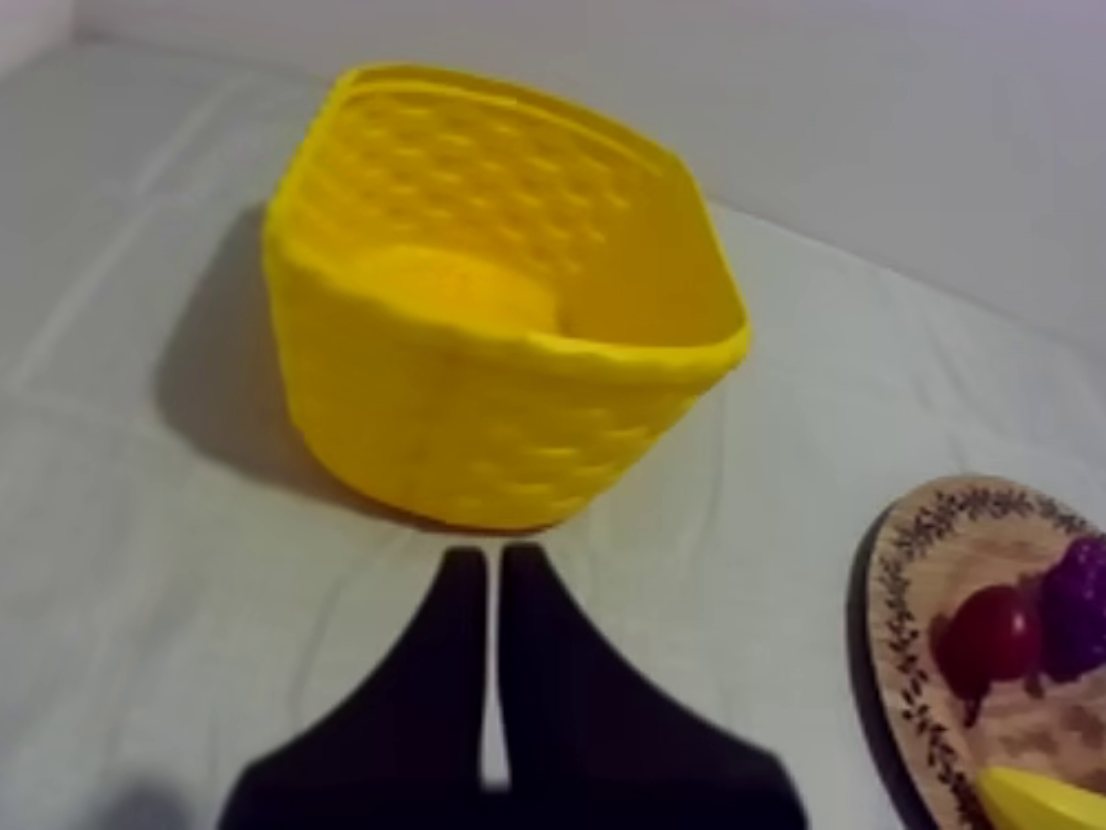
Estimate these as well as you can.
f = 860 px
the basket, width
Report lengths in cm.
17.6 centimeters
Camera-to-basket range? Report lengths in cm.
47.2 centimeters
